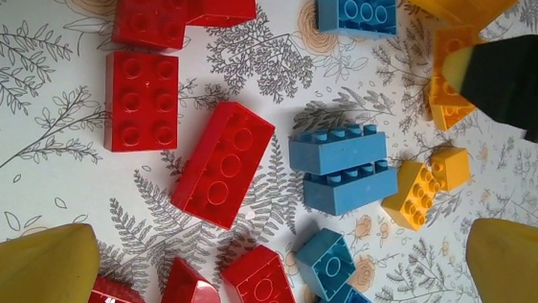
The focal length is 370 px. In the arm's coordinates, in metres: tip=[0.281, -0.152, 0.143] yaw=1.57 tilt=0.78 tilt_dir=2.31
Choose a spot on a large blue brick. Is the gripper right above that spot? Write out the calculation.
Large blue brick: at (320, 152)
Going straight down, the gripper lands at: (139, 176)
Gap right in the picture ≈ 0.100 m
Gap up in the picture ≈ 0.009 m
Picture right, in the arm's axes = (cos(yaw), sin(yaw)) = (cos(1.57), sin(1.57)) = (0.001, 1.000)
Picture up, in the arm's axes = (-sin(yaw), cos(yaw)) = (-1.000, 0.001)
Move = gap right · picture right + gap up · picture up = 0.100 · (0.001, 1.000) + 0.009 · (-1.000, 0.001) = (-0.009, 0.100) m
Goal = tip + move = (0.281, -0.152) + (-0.009, 0.100) = (0.272, -0.052) m
Distance to move = √((-0.009)² + 0.100²) = 0.100 m
Lined up (within 0.02 m)? 0.100 ≥ 0.02, so no
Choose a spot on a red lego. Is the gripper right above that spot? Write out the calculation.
Red lego: at (221, 167)
Going straight down, the gripper lands at: (139, 176)
Gap right in the picture ≈ 0.038 m
Gap up in the picture ≈ 0.004 m
Picture right, in the arm's axes = (cos(yaw), sin(yaw)) = (cos(1.57), sin(1.57)) = (0.001, 1.000)
Picture up, in the arm's axes = (-sin(yaw), cos(yaw)) = (-1.000, 0.001)
Move = gap right · picture right + gap up · picture up = 0.038 · (0.001, 1.000) + 0.004 · (-1.000, 0.001) = (-0.004, 0.038) m
Goal = tip + move = (0.281, -0.152) + (-0.004, 0.038) = (0.277, -0.114) m
Distance to move = √((-0.004)² + 0.038²) = 0.038 m
Lined up (within 0.02 m)? 0.038 ≥ 0.02, so no
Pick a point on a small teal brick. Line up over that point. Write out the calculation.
Small teal brick: at (325, 264)
Going straight down, the gripper lands at: (139, 176)
Gap right in the picture ≈ 0.116 m
Gap up in the picture ≈ -0.067 m
Picture right, in the arm's axes = (cos(yaw), sin(yaw)) = (cos(1.57), sin(1.57)) = (0.001, 1.000)
Picture up, in the arm's axes = (-sin(yaw), cos(yaw)) = (-1.000, 0.001)
Move = gap right · picture right + gap up · picture up = 0.116 · (0.001, 1.000) + (-0.067) · (-1.000, 0.001) = (0.067, 0.116) m
Goal = tip + move = (0.281, -0.152) + (0.067, 0.116) = (0.348, -0.036) m
Distance to move = √(0.067² + 0.116²) = 0.134 m
Lined up before the move (within 0.02 m)? 0.134 ≥ 0.02, so no
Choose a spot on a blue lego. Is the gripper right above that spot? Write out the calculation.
Blue lego: at (351, 11)
Going straight down, the gripper lands at: (139, 176)
Gap right in the picture ≈ 0.141 m
Gap up in the picture ≈ 0.105 m
Picture right, in the arm's axes = (cos(yaw), sin(yaw)) = (cos(1.57), sin(1.57)) = (0.001, 1.000)
Picture up, in the arm's axes = (-sin(yaw), cos(yaw)) = (-1.000, 0.001)
Move = gap right · picture right + gap up · picture up = 0.141 · (0.001, 1.000) + 0.105 · (-1.000, 0.001) = (-0.105, 0.141) m
Goal = tip + move = (0.281, -0.152) + (-0.105, 0.141) = (0.176, -0.011) m
Distance to move = √((-0.105)² + 0.141²) = 0.176 m
Lined up (within 0.02 m)? 0.176 ≥ 0.02, so no
